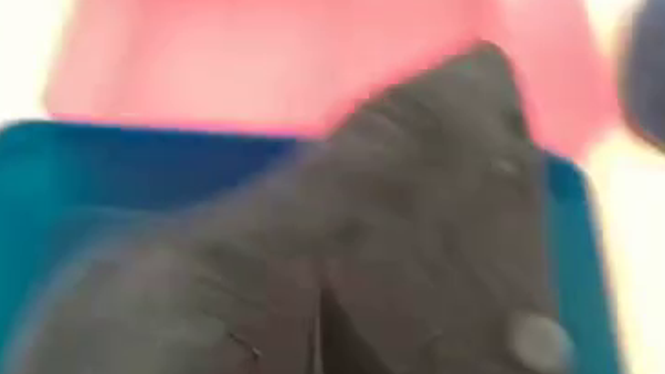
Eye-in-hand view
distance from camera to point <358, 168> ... 0.181 m
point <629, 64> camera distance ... 0.336 m
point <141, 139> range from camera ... 0.252 m
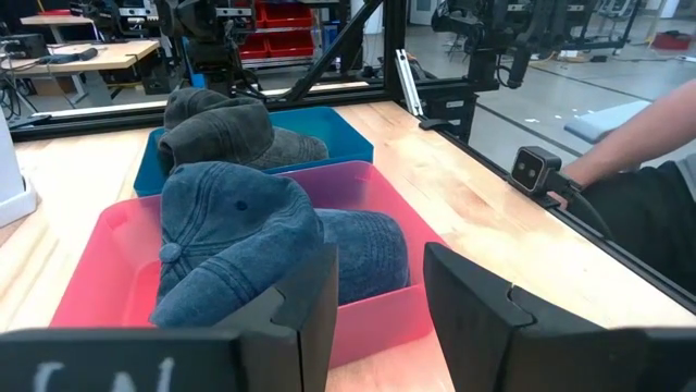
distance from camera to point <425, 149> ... 0.576 m
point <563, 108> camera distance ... 3.272 m
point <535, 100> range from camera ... 3.445 m
